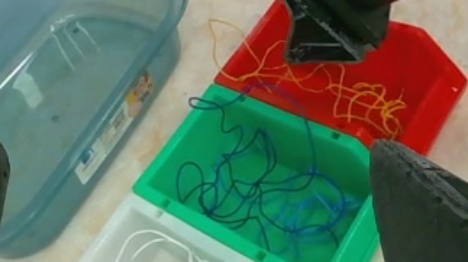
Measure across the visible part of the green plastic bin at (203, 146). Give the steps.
Physical size ≈ 11.7 cm
Edge pixels: (238, 251), (320, 126)
Size in pixels = √((320 - 238)² + (251 - 126)²) = 149 px
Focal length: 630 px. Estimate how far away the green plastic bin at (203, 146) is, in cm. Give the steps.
Distance = focal length × physical size / size in pixels = 630 × 11.7 / 149 = 49.5 cm
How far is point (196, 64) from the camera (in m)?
0.681
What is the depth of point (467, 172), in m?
0.517
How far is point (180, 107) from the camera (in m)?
0.650
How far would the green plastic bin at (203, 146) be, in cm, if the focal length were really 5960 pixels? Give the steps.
Distance = focal length × physical size / size in pixels = 5960 × 11.7 / 149 = 468.0 cm
